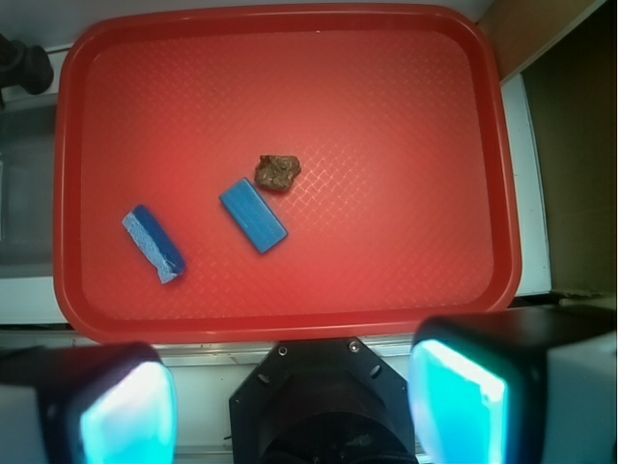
What depth would a depth sensor at the camera report for the spot at (x=378, y=188) (centimetres)? Digits only.
Answer: 28
Find the distance between the blue block @ (x=253, y=216) and the camera. Give it in centimetres. Digits only.
Answer: 26
How far back from the lens is the tray @ (x=406, y=117) (centimetres)? Digits only.
Answer: 28
Not the pixel distance, the real one: how far is the blue block @ (x=253, y=216) from the tray @ (x=406, y=117) (centimetres)? Digits only.
Answer: 16
How far is the spot at (x=395, y=158) from where the picture was taken (centimetres)? Digits only.
Answer: 28
How far is the spot at (x=449, y=152) from me, looking through this camera (centimetres)? Digits only.
Answer: 28
In the actual world, the spot at (x=378, y=188) is how far from the spot at (x=395, y=158) (centimetres)? Digits only.
Answer: 3
From where this photo was taken, how far away is the spot at (x=600, y=237) (centimetres)? Digits only.
Answer: 22
